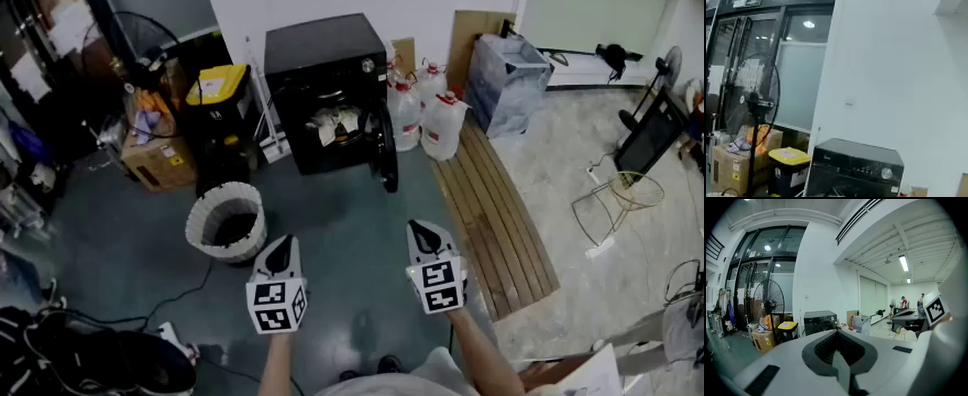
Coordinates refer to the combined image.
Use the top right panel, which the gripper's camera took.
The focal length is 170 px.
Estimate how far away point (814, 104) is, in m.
2.328
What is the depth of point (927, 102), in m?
1.589
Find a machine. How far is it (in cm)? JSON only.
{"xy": [853, 170], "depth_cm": 104.2}
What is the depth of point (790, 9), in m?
2.451
